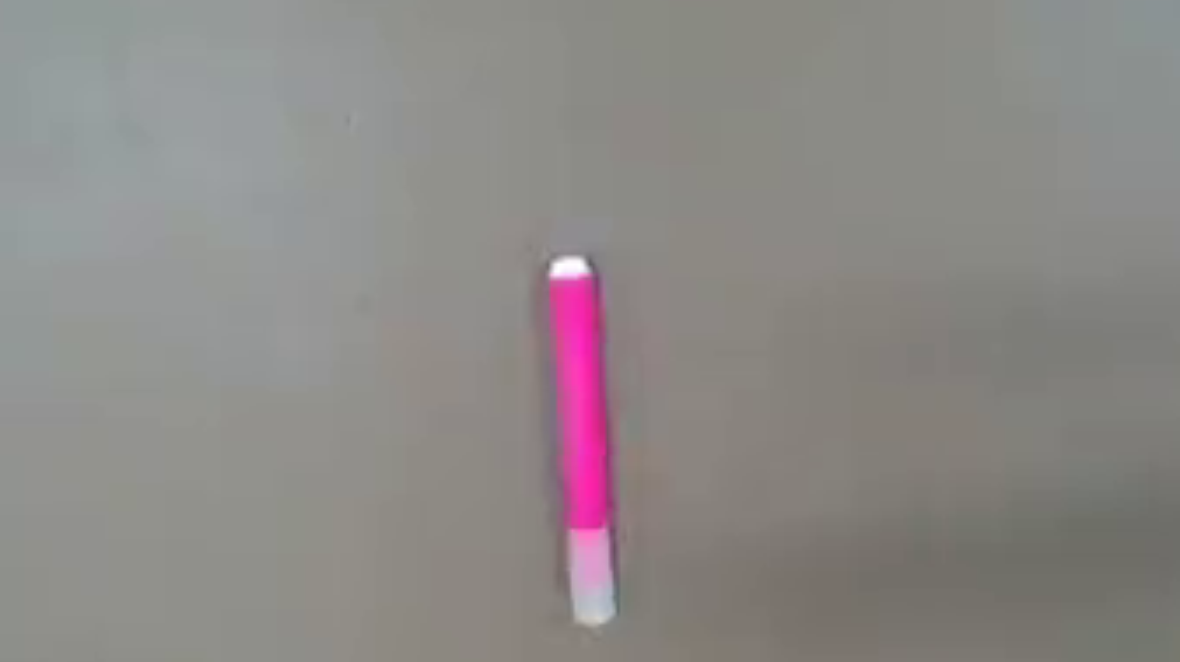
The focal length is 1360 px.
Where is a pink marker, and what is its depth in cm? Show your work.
Location: (579, 331)
Edge pixels: (572, 256), (597, 623)
Apparent size = sqrt((597 - 572)^2 + (623 - 256)^2) = 368 px
Actual size: about 13.3 cm
Depth = focal length * actual size / apparent size = 1360 * 13.3 / 368 = 49.2 cm
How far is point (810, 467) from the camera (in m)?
0.501
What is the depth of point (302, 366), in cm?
49.2
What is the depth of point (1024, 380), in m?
0.496
